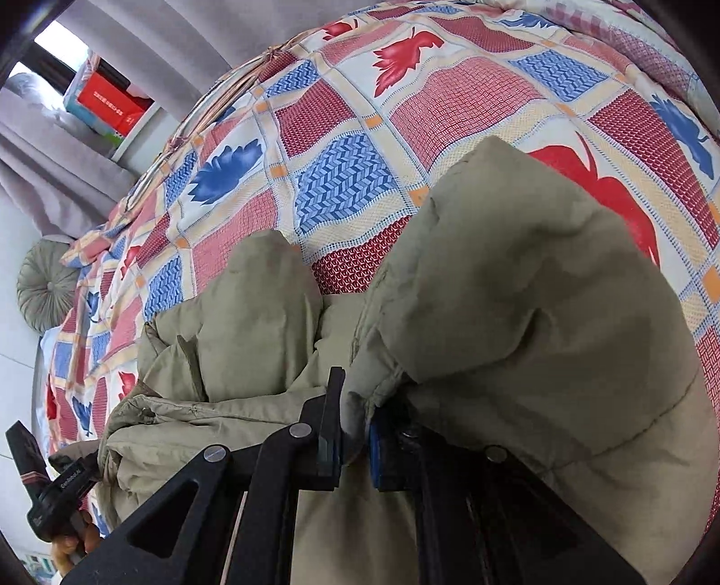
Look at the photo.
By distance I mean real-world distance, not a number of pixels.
(1) How far apart, point to point, are point (395, 73) and point (300, 75)? Round it.
Solution: 19 cm
(2) I'm trying to figure out if point (395, 73) or point (300, 75) is closer to the camera. Which?
Solution: Point (395, 73)
(3) How far into the scene is point (384, 467), counting from the camera? Round it.
Solution: 7 cm
(4) At what distance from the camera does point (147, 124) appear? Round it.
Solution: 62 cm
(5) Please estimate how far point (384, 467) lies from point (147, 124). Round it.
Solution: 113 cm
